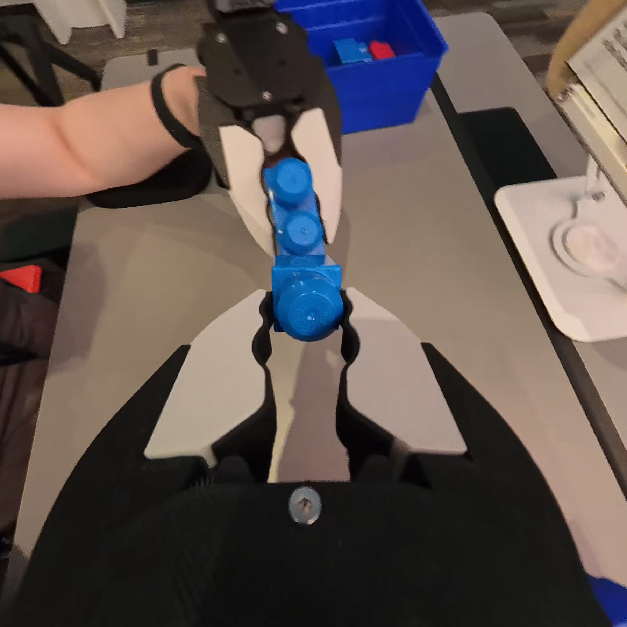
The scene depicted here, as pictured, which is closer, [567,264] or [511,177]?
[567,264]

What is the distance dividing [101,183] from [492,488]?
1.582 feet

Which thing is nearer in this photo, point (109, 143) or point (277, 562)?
point (277, 562)

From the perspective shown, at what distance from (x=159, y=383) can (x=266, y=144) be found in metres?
0.21

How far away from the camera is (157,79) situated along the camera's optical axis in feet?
0.86

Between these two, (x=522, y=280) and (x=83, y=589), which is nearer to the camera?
(x=83, y=589)

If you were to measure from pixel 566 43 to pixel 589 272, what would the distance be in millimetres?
243

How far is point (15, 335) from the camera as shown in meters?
0.34

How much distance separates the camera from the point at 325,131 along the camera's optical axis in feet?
0.66

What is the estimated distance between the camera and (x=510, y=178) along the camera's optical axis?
16.15 inches

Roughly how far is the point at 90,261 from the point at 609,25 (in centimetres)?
60.2

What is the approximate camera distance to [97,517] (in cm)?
5.2

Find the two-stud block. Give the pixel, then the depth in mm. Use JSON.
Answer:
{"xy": [293, 205], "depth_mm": 183}

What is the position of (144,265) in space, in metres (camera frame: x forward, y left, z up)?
(0.368, 0.224, 0.065)

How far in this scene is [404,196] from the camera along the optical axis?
0.40m

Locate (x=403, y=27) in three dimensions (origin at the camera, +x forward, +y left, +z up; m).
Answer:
(0.430, -0.139, 0.444)

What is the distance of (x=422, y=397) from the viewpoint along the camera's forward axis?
0.08 meters

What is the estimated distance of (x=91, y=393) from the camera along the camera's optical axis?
0.31 m
